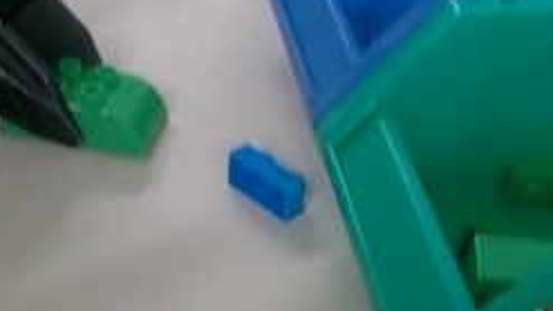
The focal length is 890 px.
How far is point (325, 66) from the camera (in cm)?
33.2
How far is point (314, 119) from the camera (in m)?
0.315
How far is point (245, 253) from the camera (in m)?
0.311
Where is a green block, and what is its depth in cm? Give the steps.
Location: (95, 108)
Edge pixels: (67, 104), (167, 118)
Size in the image = √((167 − 67)² + (118 − 104)²) = 101 px
Real size ≈ 4.0 cm
Distance = focal length × real size ÷ size in the image = 890 × 4.0 ÷ 101 = 35.2 cm
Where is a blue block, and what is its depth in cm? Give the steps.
Location: (267, 180)
Edge pixels: (229, 158), (306, 208)
Size in the image = √((306 − 229)² + (208 − 158)²) = 92 px
Real size ≈ 3.4 cm
Distance = focal length × real size ÷ size in the image = 890 × 3.4 ÷ 92 = 32.9 cm
